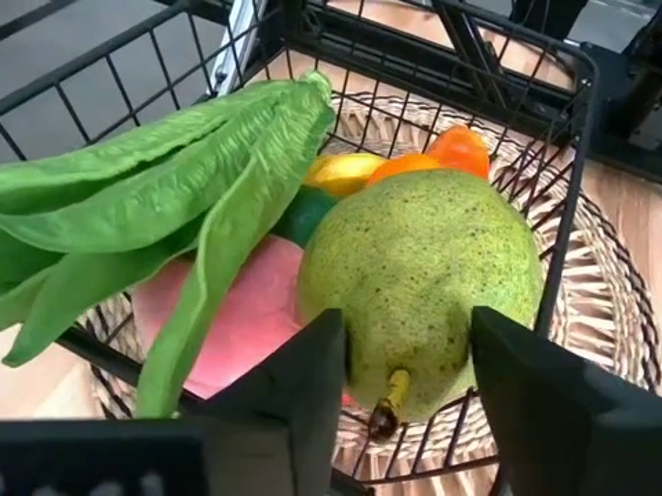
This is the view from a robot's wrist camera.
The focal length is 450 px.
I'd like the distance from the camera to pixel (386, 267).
about 10.9 centimeters
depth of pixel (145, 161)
about 15.7 centimeters
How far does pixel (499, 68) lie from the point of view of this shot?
about 38.9 centimeters
